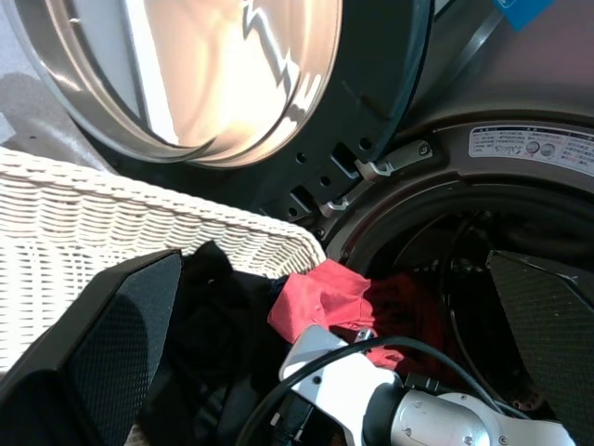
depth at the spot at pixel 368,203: 0.354 m.
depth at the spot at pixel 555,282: 0.081 m.
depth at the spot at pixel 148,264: 0.090 m.
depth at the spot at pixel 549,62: 0.238 m.
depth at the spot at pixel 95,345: 0.067 m.
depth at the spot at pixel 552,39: 0.236 m.
